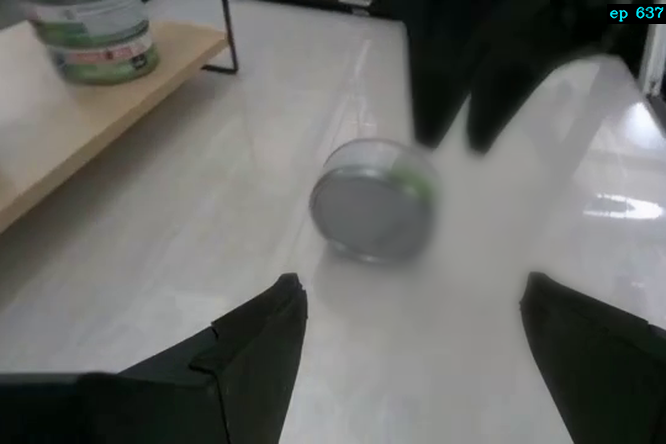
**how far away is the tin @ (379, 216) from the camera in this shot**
Approx. 10.0in.

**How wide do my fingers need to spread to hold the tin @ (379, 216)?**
Approx. 3.1in.

